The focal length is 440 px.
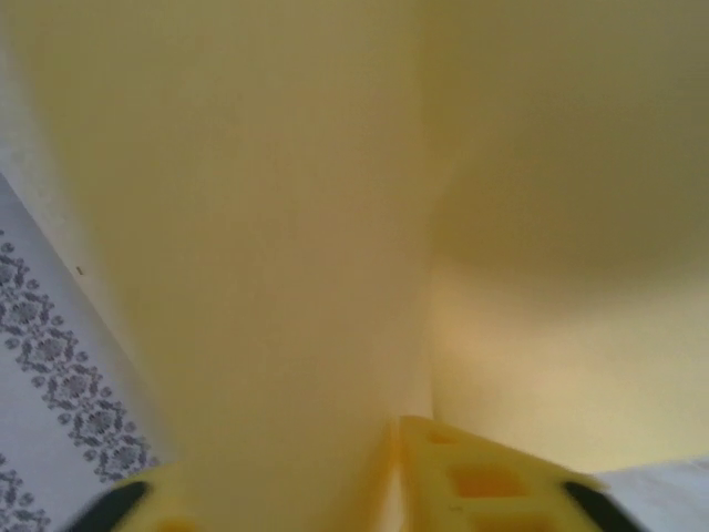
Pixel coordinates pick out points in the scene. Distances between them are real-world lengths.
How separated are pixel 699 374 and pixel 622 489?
4.8 centimetres

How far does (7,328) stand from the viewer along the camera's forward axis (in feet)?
1.75

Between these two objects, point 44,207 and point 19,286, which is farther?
point 19,286

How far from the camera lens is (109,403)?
1.838 feet

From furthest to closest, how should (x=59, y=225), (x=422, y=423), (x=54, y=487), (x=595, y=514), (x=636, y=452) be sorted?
(x=54, y=487) → (x=59, y=225) → (x=636, y=452) → (x=422, y=423) → (x=595, y=514)

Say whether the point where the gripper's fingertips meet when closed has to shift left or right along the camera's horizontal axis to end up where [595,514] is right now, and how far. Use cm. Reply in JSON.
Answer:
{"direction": "right", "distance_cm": 3.0}

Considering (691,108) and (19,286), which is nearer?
(691,108)

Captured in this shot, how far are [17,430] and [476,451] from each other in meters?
0.63

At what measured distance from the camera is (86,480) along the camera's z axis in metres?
0.53

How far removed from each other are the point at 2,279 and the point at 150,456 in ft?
0.96

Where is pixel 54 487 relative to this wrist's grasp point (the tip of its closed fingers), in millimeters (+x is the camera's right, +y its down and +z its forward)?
(-359, 223, 421)

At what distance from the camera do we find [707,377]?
9.2cm

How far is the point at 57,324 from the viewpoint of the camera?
1.827 feet

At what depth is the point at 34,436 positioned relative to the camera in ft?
1.70

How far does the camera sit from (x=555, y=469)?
0.219 feet

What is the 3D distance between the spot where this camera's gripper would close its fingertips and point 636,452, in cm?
7.6

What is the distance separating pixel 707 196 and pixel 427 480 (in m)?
0.07

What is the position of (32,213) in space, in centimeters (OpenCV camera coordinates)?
(-38.4, -6.8, 51.4)

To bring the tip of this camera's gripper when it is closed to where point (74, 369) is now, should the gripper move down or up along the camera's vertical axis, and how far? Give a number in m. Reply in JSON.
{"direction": "down", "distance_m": 0.091}

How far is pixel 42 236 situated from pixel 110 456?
30.0 cm

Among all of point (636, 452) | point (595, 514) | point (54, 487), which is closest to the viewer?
point (595, 514)

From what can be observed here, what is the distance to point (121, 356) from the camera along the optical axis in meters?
0.56

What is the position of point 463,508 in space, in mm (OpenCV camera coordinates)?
(14, 32, 58)

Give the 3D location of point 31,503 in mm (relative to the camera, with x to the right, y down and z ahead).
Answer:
(-375, 270, 501)

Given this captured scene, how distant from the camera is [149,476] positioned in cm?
6.7

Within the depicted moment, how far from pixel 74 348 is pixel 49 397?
6.3cm
